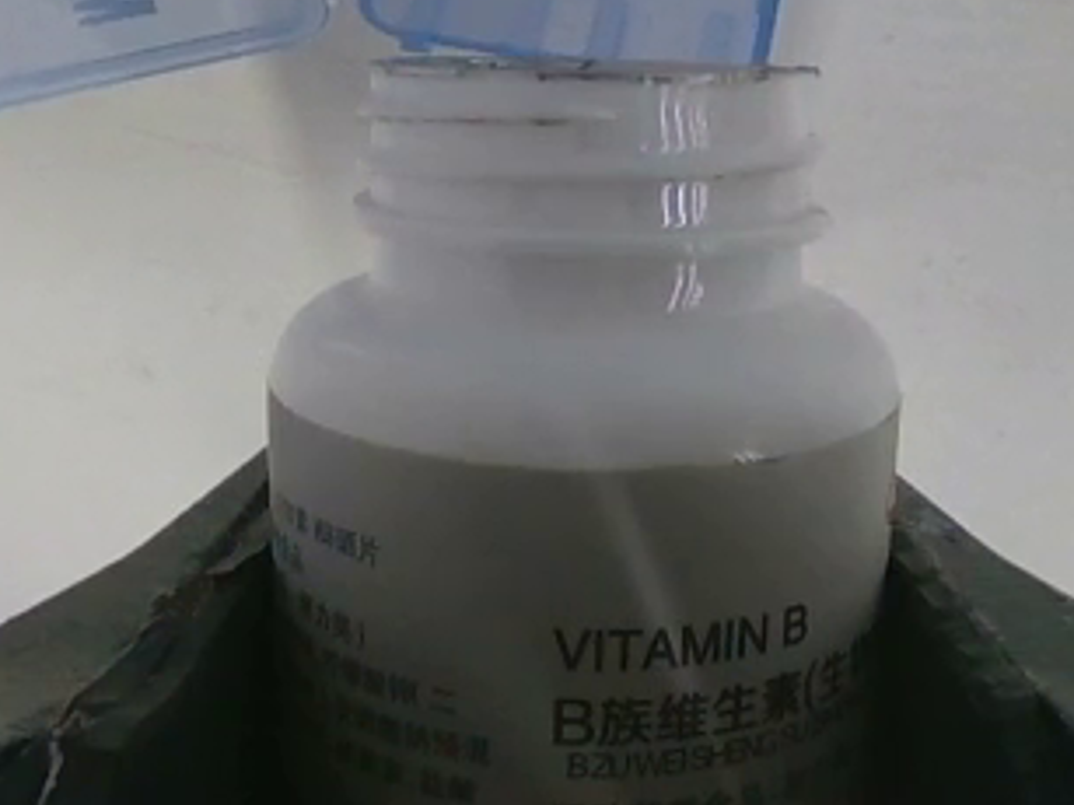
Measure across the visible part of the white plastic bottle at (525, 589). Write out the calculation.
Physical span ≈ 4.4 cm
Edge pixels: (281, 589), (876, 589)
Span in the image = 876 - 281 = 595 px
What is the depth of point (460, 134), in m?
0.09
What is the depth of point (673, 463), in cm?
8.9
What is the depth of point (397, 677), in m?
0.09
